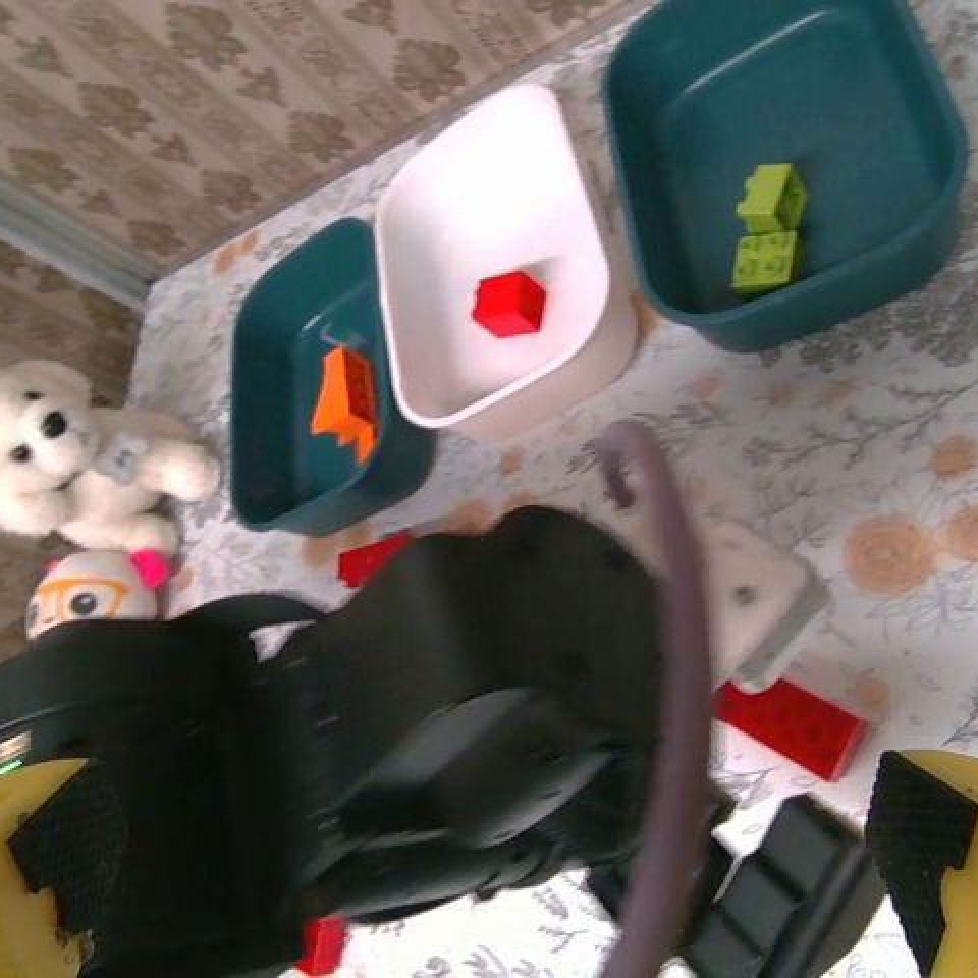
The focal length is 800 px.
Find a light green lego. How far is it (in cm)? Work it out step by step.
Position in the image: (773, 204)
Endpoints: (768, 166), (774, 231)
Span in pixels = sqrt((774 - 768)^2 + (231 - 166)^2) = 65 px
Actual span: about 3.7 cm
Distance from the camera = focal length * actual span / span in pixels = 800 * 3.7 / 65 = 45.5 cm
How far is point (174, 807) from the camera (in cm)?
16.1
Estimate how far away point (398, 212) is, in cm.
59.9
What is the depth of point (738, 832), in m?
0.381
